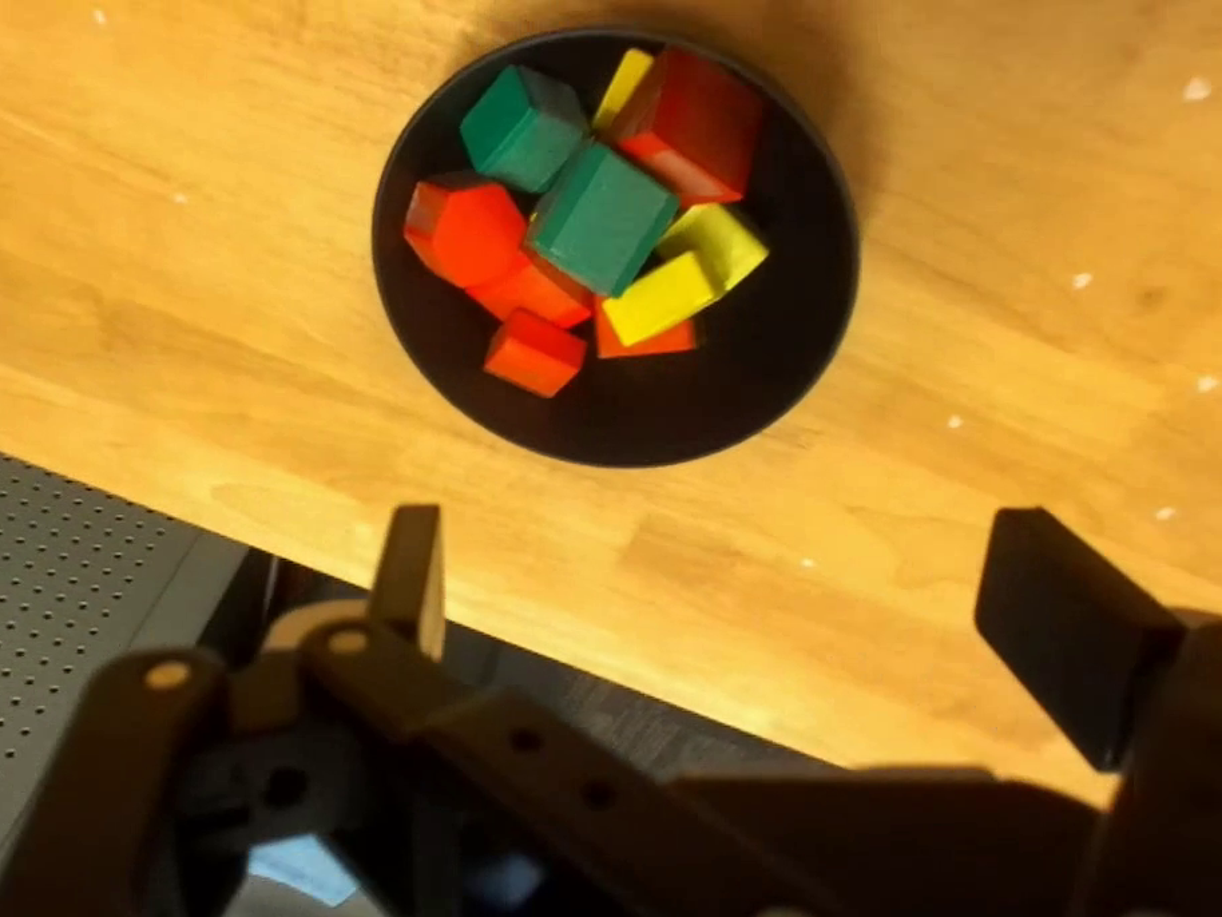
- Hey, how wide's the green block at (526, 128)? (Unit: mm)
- Approximately 35 mm
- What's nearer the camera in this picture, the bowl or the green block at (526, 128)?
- The green block
